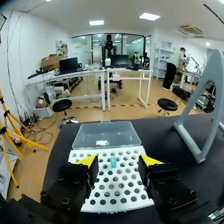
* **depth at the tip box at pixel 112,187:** 109 millimeters
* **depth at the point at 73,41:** 4264 millimeters
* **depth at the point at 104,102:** 1809 millimeters
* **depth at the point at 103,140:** 239 millimeters
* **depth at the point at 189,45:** 3201 millimeters
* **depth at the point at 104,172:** 126 millimeters
